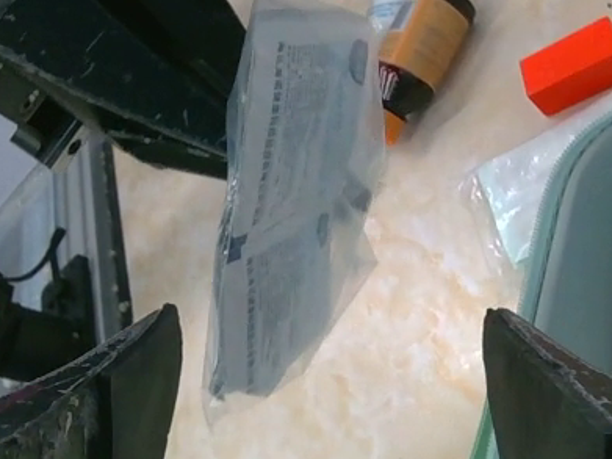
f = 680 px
### Give me the depth of the surface at <450, 135>. [mm] A rough figure will do. Answer in JSON.
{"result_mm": 411}

### Give the depth of the surface at <324, 199> relative to the camera. [mm] A rough figure will do. Answer in JSON.
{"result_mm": 159}

### distance from camera to the surface at <52, 77>? [mm] A rough figure will do. Answer in JSON.
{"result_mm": 151}

### what depth is the surface at <293, 389> at
[mm] A rough figure will do. Answer in JSON.
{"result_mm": 428}

### The surface at <140, 379> is less than 300 millimeters from camera, true? Answer in JSON.
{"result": true}

### Which is farther from the spot the photo was taken from, the surface at <429, 154> or the surface at <295, 124>? Answer in JSON.
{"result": "surface at <429, 154>"}

### The surface at <450, 135> from the surface at <324, 199>, distance? [mm] A rough figure will do. Answer in JSON.
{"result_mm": 271}

